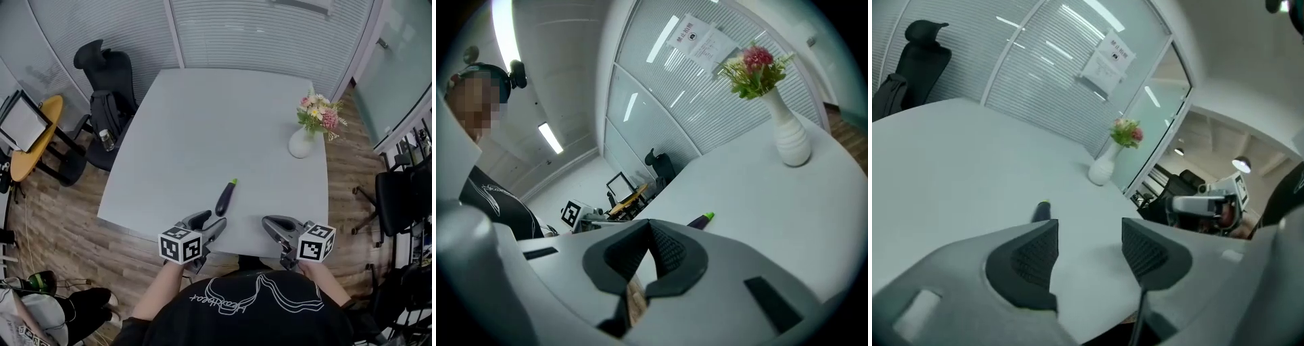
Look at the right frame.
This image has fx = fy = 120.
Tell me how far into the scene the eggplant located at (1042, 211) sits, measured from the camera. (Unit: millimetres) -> About 246 mm
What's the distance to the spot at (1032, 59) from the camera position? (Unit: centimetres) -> About 60.0 cm
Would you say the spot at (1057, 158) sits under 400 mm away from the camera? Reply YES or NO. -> NO
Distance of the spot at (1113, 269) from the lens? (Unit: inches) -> About 9.5 in
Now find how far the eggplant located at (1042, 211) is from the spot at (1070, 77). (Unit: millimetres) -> About 953 mm
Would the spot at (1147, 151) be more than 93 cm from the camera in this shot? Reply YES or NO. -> YES
